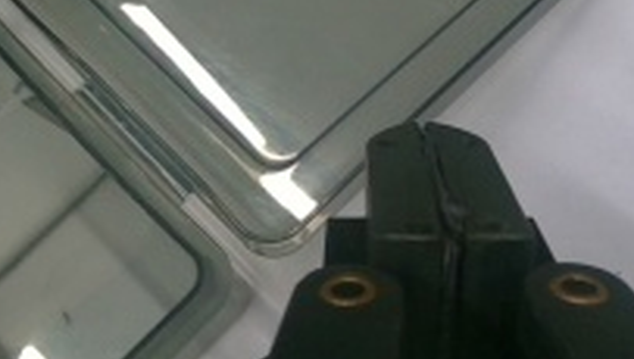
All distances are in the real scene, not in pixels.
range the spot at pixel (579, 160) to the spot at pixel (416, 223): 8.6 cm
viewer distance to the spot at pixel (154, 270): 15.5 cm
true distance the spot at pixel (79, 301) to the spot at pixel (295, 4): 8.6 cm
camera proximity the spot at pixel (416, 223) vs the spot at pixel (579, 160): the spot at pixel (416, 223)
